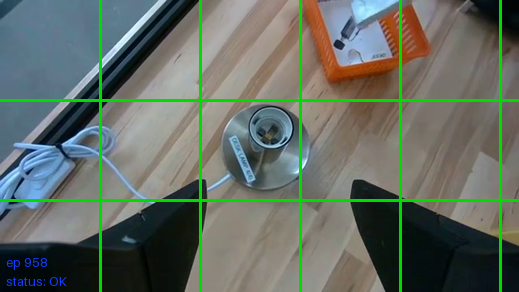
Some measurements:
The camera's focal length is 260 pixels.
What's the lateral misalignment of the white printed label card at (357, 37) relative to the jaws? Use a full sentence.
The left-right offset of the white printed label card at (357, 37) with respect to the end effector is 11.1cm right.
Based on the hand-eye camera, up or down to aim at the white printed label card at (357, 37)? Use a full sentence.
For the fingers to point right at the white printed label card at (357, 37), the wrist-cam view says move up.
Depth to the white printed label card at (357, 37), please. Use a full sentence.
Relative to the camera, the white printed label card at (357, 37) sits at a depth of 33.1cm.
